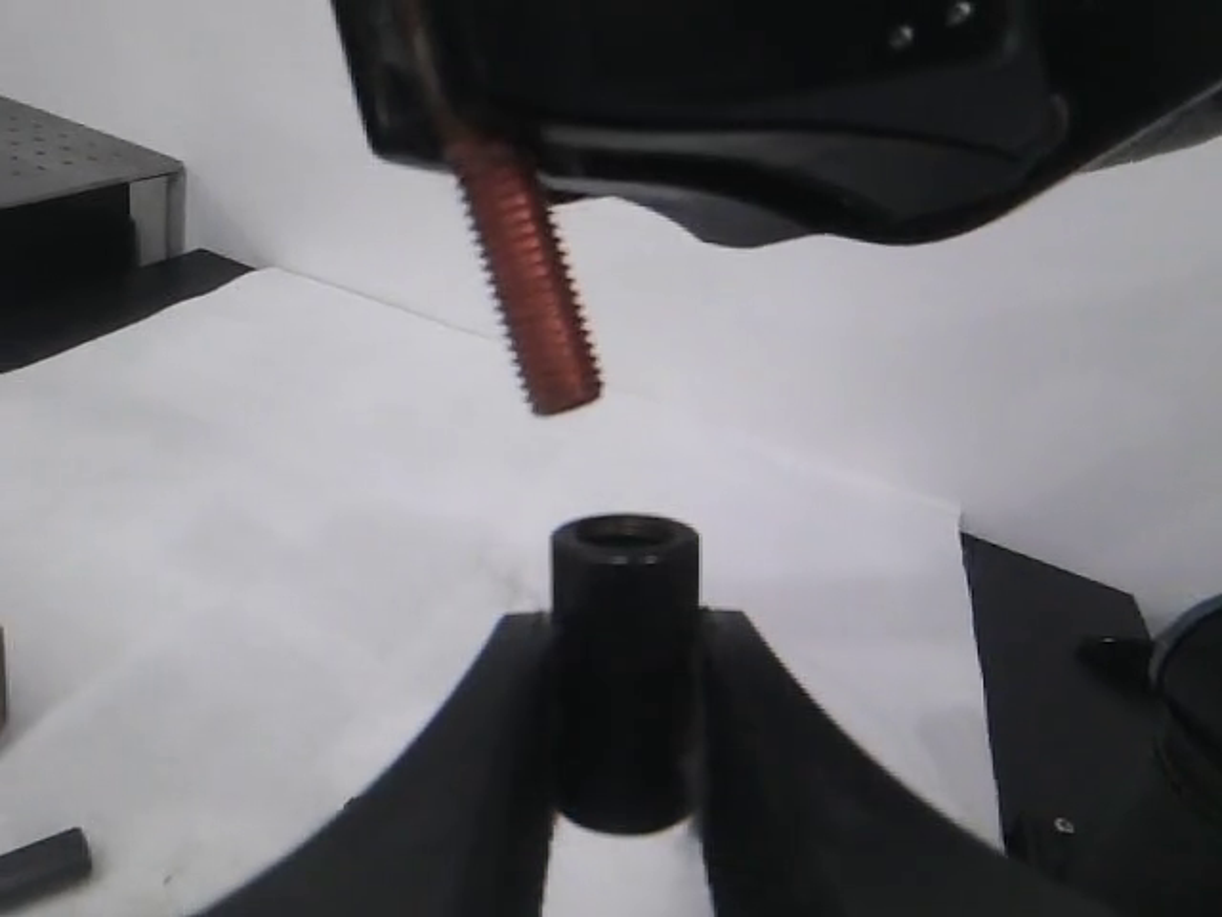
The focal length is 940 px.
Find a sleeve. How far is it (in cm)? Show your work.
Location: (625, 673)
Edges: (626, 514), (626, 833)
Apparent size = 833 - 514 = 319 px
Real size ~ 3.7 cm
Depth = focal length * real size / apparent size = 940 * 3.7 / 319 = 10.9 cm
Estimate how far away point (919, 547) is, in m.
0.602
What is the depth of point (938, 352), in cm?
58.9
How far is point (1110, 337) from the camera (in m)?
0.555
